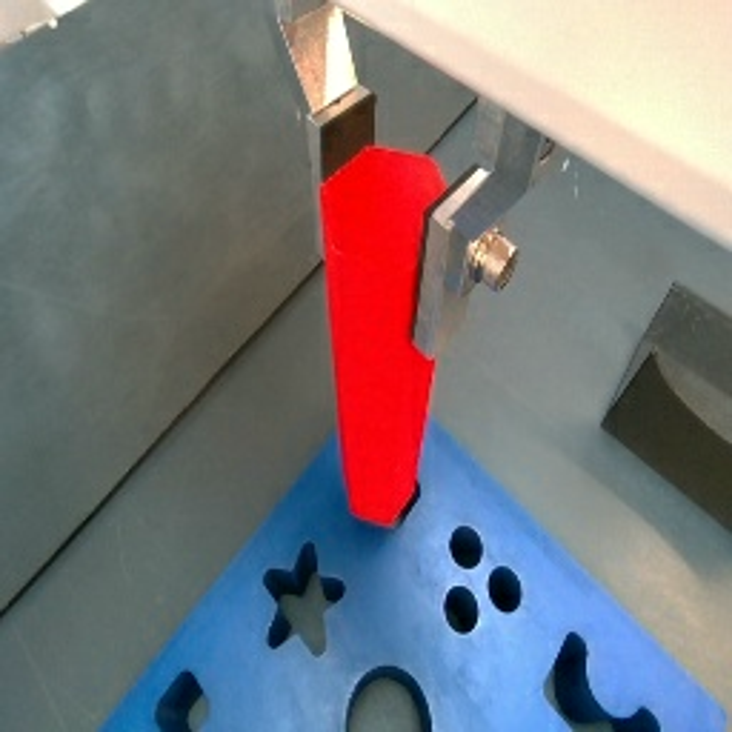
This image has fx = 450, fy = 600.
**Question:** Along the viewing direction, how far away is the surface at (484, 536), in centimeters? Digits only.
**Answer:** 25.7

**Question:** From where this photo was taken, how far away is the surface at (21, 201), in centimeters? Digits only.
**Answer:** 27.6

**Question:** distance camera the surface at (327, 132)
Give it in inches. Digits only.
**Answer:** 5.1

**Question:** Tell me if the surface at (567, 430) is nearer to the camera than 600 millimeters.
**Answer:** Yes.

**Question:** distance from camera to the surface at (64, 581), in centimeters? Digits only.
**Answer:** 29.8

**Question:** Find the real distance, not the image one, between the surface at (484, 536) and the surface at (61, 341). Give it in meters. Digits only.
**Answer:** 0.284

